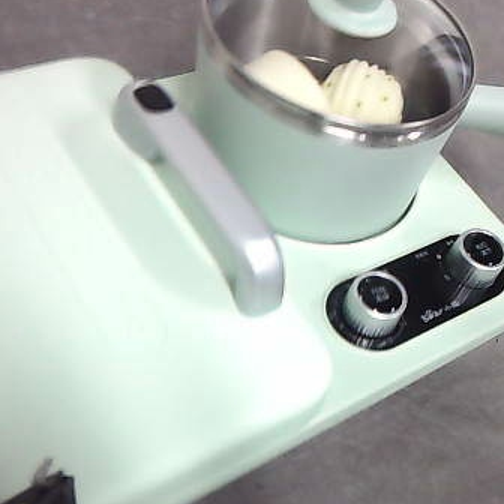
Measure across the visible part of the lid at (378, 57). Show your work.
Actual size: about 14.9 cm
Edges: (206, 47), (473, 64)
Size in the image = sqrt((473 - 206)^2 + (64 - 47)^2) = 268 px
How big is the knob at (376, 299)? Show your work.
Actual size: about 3.7 cm
Edges: (359, 333), (389, 274)
Size in the image = sqrt((389 - 359)^2 + (333 - 274)^2) = 66 px
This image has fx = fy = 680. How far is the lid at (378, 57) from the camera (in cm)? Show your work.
Distance from the camera = focal length * actual size / size in the image = 680 * 14.9 / 268 = 37.8 cm
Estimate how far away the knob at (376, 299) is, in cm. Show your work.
Distance from the camera = focal length * actual size / size in the image = 680 * 3.7 / 66 = 38.1 cm
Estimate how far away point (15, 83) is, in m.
0.373
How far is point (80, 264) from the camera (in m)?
0.322
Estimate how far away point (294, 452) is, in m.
0.395
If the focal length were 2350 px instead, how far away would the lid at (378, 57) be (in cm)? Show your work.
Distance from the camera = focal length * actual size / size in the image = 2350 * 14.9 / 268 = 130.7 cm
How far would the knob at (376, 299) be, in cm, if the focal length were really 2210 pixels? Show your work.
Distance from the camera = focal length * actual size / size in the image = 2210 * 3.7 / 66 = 123.9 cm
